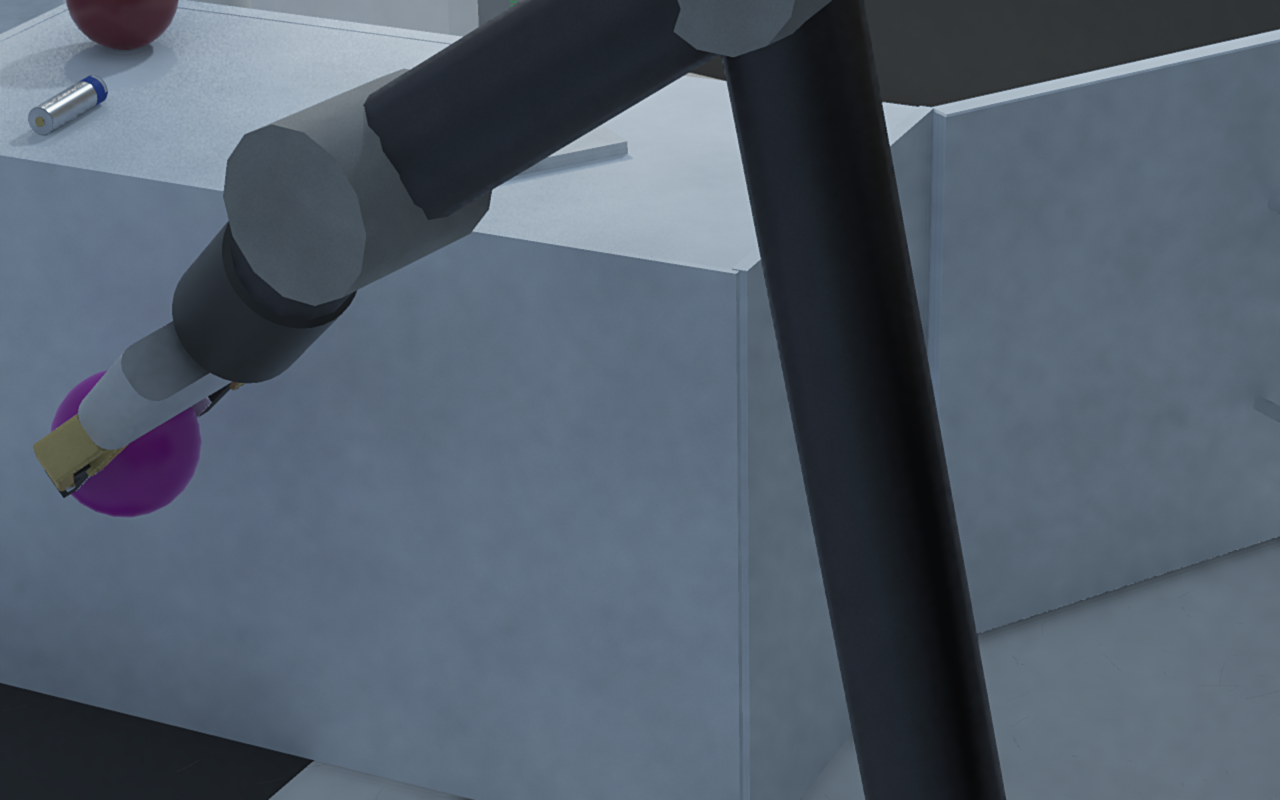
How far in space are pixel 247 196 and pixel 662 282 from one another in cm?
24.7

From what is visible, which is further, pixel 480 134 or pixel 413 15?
pixel 413 15

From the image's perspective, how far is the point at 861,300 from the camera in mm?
1046

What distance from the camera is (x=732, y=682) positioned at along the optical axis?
4.395 feet

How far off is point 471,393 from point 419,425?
0.114ft

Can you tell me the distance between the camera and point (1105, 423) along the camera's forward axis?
1.557m

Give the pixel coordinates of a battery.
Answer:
[67,105]

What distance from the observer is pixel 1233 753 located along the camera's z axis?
4.791 feet

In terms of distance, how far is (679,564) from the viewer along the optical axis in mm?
1327

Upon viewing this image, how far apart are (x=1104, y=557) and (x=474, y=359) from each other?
0.425 meters

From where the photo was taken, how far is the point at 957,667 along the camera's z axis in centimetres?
109.2

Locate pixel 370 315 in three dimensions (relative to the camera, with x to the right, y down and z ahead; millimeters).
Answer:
(-121, -38, 1348)

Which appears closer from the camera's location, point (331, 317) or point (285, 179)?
point (285, 179)

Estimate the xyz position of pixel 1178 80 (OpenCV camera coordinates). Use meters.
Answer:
(0.269, -0.159, 1.498)

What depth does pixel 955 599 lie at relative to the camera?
108.9 cm

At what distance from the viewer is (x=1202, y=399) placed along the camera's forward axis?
1588 millimetres

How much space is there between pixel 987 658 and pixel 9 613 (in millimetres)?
500

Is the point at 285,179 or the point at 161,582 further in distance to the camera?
the point at 161,582
